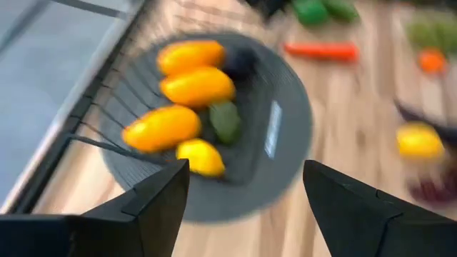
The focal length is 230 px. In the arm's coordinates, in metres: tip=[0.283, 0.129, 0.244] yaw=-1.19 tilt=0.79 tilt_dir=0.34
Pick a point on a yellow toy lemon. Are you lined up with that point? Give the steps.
Yellow toy lemon: pixel (419, 145)
Spot straight below the gripper: (230, 217)
Offset right in the image ≈ 0.298 m
Offset up in the image ≈ 0.105 m
Image right, in the arm's axes = (cos(yaw), sin(yaw)) = (cos(-1.19), sin(-1.19)) = (0.372, -0.928)
Image up, in the arm's axes = (-sin(yaw), cos(yaw)) = (0.928, 0.372)
Move = offset right × image right + offset up × image up = 0.298 × (0.372, -0.928) + 0.105 × (0.928, 0.372) = (0.208, -0.237) m
Target = tip + move = (0.283, 0.129) + (0.208, -0.237) = (0.491, -0.108) m
Length of the move = √(0.208² + (-0.237)²) = 0.315 m
Lined up (within 0.02 m)? 0.315 ≥ 0.02, so no
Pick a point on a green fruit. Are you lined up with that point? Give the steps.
Green fruit: pixel (224, 117)
Spot straight below the gripper: (230, 217)
Offset right in the image ≈ -0.011 m
Offset up in the image ≈ 0.139 m
Image right, in the arm's axes = (cos(yaw), sin(yaw)) = (cos(-1.19), sin(-1.19)) = (0.372, -0.928)
Image up, in the arm's axes = (-sin(yaw), cos(yaw)) = (0.928, 0.372)
Move = offset right × image right + offset up × image up = -0.011 × (0.372, -0.928) + 0.139 × (0.928, 0.372) = (0.125, 0.062) m
Target = tip + move = (0.283, 0.129) + (0.125, 0.062) = (0.408, 0.191) m
Length of the move = √(0.125² + 0.062²) = 0.140 m
Lined up (within 0.02 m)? 0.140 ≥ 0.02, so no
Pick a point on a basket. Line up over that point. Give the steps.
Basket: pixel (264, 159)
Spot straight below the gripper: (230, 217)
Offset right in the image ≈ 0.055 m
Offset up in the image ≈ 0.089 m
Image right, in the arm's axes = (cos(yaw), sin(yaw)) = (cos(-1.19), sin(-1.19)) = (0.372, -0.928)
Image up, in the arm's axes = (-sin(yaw), cos(yaw)) = (0.928, 0.372)
Move = offset right × image right + offset up × image up = 0.055 × (0.372, -0.928) + 0.089 × (0.928, 0.372) = (0.103, -0.018) m
Target = tip + move = (0.283, 0.129) + (0.103, -0.018) = (0.386, 0.111) m
Length of the move = √(0.103² + (-0.018)²) = 0.105 m
Lined up before moving (within 0.02 m)? 0.105 ≥ 0.02, so no
